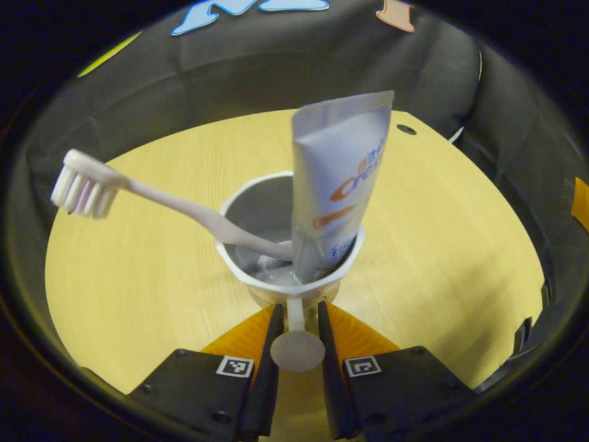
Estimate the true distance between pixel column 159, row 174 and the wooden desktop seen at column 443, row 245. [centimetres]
48.4
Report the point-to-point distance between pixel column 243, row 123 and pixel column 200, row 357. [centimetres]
46.9
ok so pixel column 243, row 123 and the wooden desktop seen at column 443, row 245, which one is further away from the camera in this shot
pixel column 243, row 123
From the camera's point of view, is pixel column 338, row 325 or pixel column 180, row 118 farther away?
pixel column 180, row 118
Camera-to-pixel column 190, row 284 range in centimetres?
18.7
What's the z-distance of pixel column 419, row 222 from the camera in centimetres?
23.7
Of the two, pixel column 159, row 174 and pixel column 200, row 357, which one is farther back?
pixel column 159, row 174
